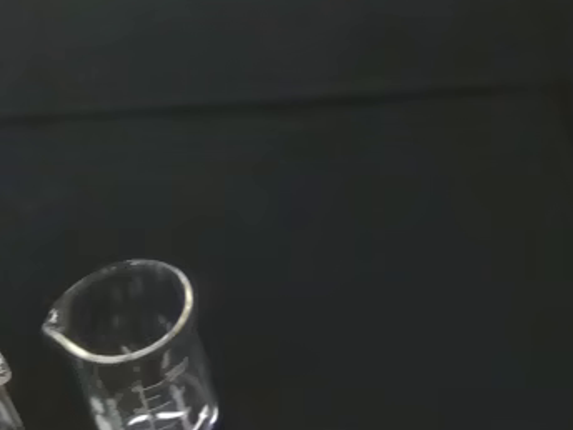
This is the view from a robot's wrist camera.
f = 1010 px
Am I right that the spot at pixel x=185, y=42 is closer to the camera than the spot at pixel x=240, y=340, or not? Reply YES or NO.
NO

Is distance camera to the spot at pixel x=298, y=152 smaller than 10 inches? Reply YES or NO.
NO

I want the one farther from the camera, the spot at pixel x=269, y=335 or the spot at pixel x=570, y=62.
the spot at pixel x=570, y=62

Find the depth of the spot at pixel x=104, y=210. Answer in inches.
28.4 inches

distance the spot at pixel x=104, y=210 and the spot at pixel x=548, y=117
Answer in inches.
12.9 inches

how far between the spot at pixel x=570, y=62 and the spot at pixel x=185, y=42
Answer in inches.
12.6 inches

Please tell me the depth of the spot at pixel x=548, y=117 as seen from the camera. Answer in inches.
29.2 inches

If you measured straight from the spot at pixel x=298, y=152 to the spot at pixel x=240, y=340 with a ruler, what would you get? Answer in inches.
6.8 inches

